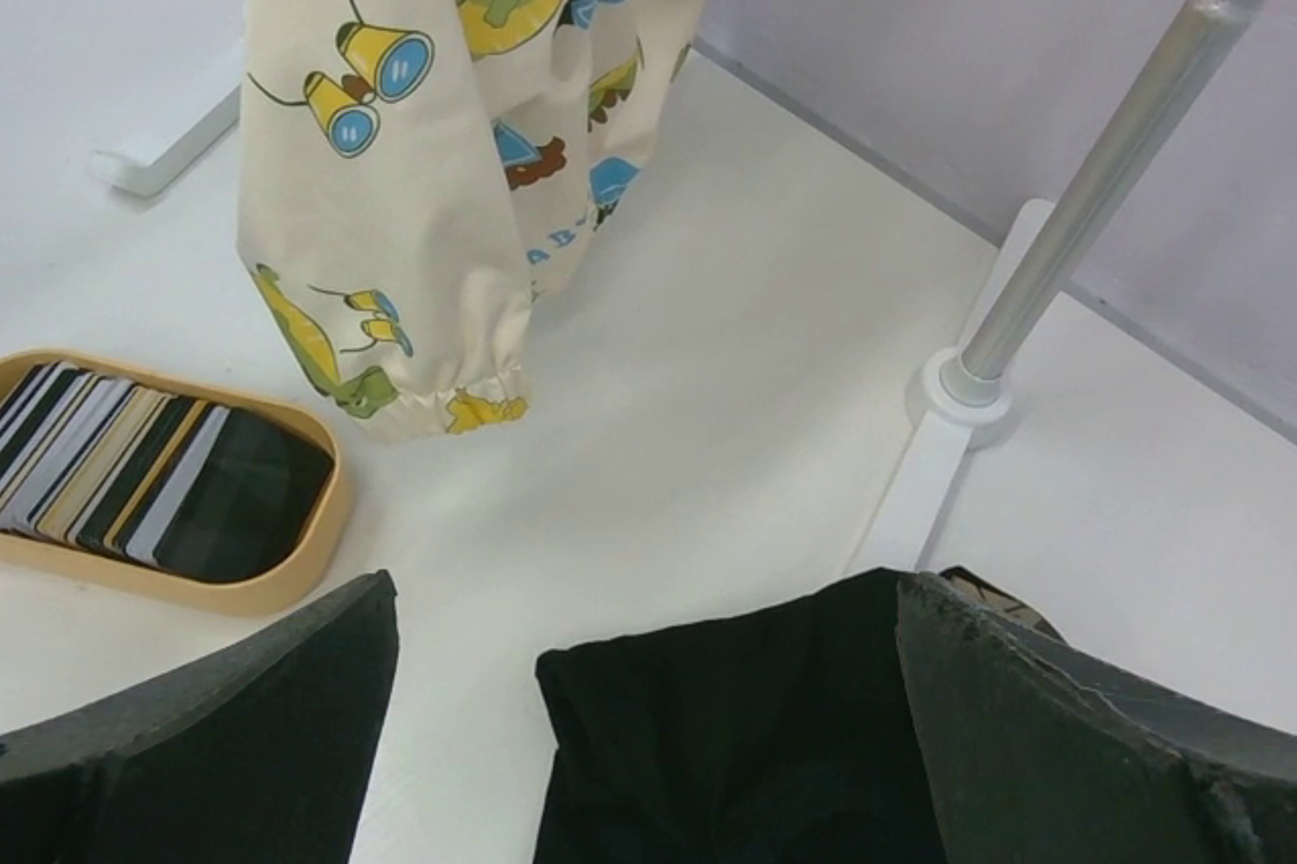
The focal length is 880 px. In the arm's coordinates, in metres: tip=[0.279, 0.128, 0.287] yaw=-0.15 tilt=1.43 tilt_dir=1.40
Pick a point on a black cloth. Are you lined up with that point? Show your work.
Black cloth: at (738, 838)
Spot straight below the gripper: (578, 851)
Gap right in the image ≈ 0.065 m
Gap up in the image ≈ 0.002 m
Image right, in the arm's axes = (cos(yaw), sin(yaw)) = (cos(-0.15), sin(-0.15)) = (0.989, -0.149)
Image up, in the arm's axes = (-sin(yaw), cos(yaw)) = (0.149, 0.989)
Move = gap right × image right + gap up × image up = 0.065 × (0.989, -0.149) + 0.002 × (0.149, 0.989) = (0.065, -0.008) m
Target = tip + move = (0.279, 0.128) + (0.065, -0.008) = (0.344, 0.120) m
Distance to move = √(0.065² + (-0.008)²) = 0.065 m
Lined up (within 0.02 m)? 0.065 ≥ 0.02, so no
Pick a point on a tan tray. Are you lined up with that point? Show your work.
Tan tray: at (249, 598)
Spot straight below the gripper: (578, 851)
Gap right in the image ≈ -0.155 m
Gap up in the image ≈ 0.102 m
Image right, in the arm's axes = (cos(yaw), sin(yaw)) = (cos(-0.15), sin(-0.15)) = (0.989, -0.149)
Image up, in the arm's axes = (-sin(yaw), cos(yaw)) = (0.149, 0.989)
Move = gap right × image right + gap up × image up = -0.155 × (0.989, -0.149) + 0.102 × (0.149, 0.989) = (-0.138, 0.124) m
Target = tip + move = (0.279, 0.128) + (-0.138, 0.124) = (0.141, 0.252) m
Distance to move = √((-0.138)² + 0.124²) = 0.186 m
Lined up (within 0.02 m)? 0.186 ≥ 0.02, so no
